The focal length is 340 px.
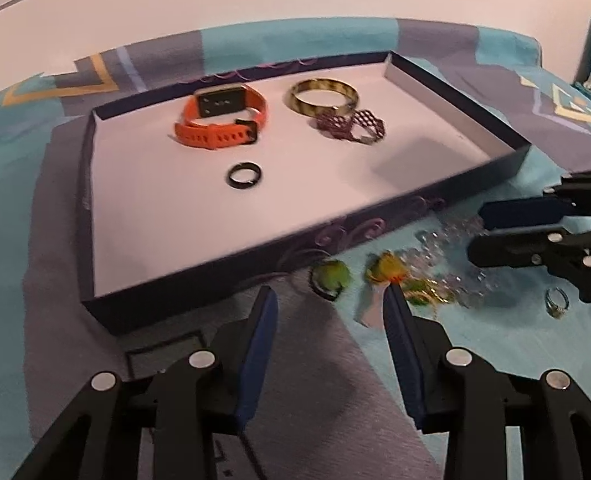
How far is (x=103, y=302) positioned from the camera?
126 millimetres

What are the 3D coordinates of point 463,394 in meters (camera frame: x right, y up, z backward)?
(0.036, -0.036, -0.064)

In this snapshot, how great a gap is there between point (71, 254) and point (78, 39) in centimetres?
25.6

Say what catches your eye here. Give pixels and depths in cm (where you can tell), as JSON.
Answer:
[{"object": "shallow navy tray", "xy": [381, 216], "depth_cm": 17.2}, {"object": "green-stone ring", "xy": [328, 280]}]

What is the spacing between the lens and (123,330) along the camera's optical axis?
145 millimetres

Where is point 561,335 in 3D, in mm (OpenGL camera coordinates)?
(146, -58, -142)

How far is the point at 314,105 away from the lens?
25.9 centimetres

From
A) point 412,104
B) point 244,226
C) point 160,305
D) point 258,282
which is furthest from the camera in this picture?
point 412,104

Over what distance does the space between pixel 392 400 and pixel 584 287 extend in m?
0.10

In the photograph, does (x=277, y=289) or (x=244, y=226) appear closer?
(x=277, y=289)

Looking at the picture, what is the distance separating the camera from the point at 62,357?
135 mm

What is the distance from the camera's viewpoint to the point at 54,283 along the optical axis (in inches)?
6.31

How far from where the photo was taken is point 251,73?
0.27 meters

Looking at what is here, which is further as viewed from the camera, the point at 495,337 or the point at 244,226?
the point at 244,226

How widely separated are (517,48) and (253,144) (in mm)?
561

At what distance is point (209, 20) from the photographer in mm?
309

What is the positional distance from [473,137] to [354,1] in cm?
24.4

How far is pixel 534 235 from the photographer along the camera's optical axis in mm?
138
